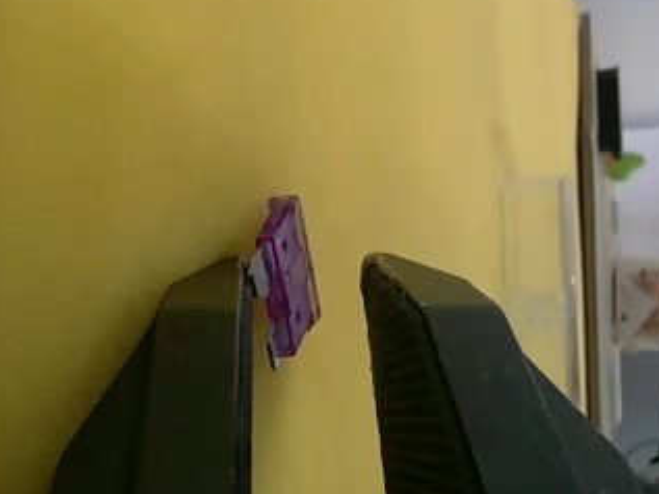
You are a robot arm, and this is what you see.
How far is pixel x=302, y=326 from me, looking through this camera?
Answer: 111 mm, roughly.
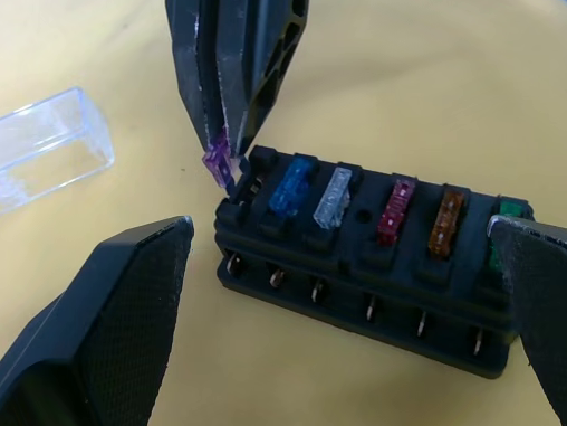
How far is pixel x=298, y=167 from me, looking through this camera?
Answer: 140 mm, roughly.
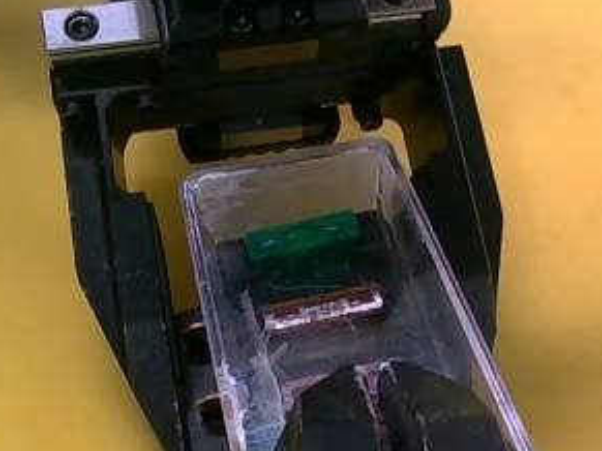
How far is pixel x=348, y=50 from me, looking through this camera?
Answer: 154 mm, roughly.
